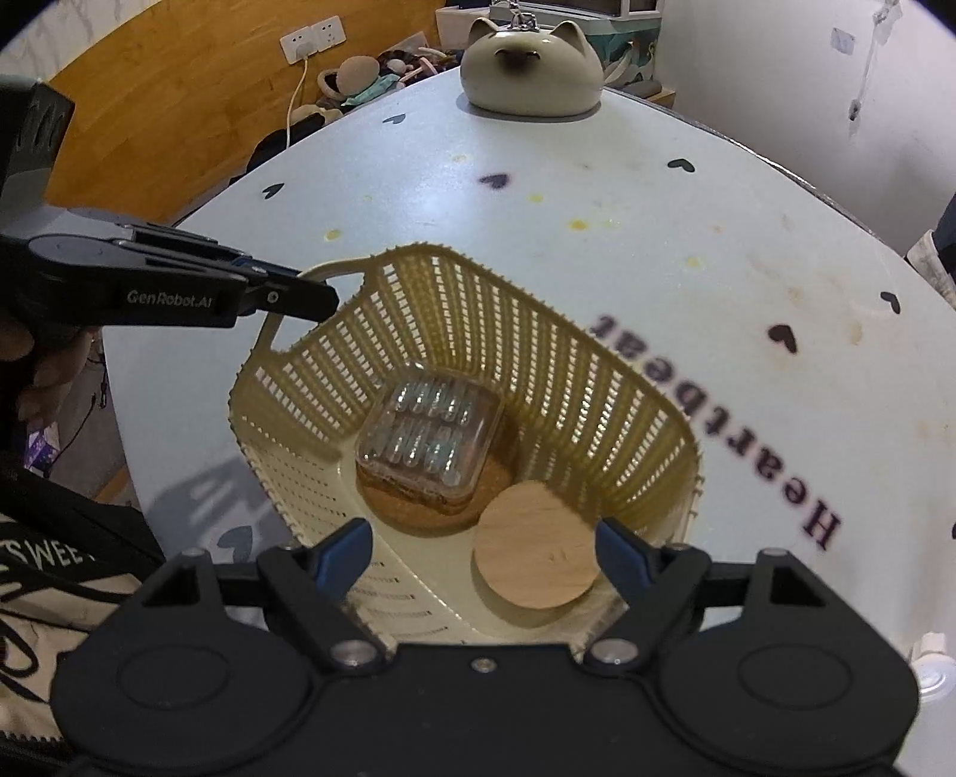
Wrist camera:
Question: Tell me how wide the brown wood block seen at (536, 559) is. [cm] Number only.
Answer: 6.6

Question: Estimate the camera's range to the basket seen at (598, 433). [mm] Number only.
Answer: 211

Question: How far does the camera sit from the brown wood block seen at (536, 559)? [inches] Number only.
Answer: 8.4

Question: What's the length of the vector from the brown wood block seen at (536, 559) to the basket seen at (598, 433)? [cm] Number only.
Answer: 7.0

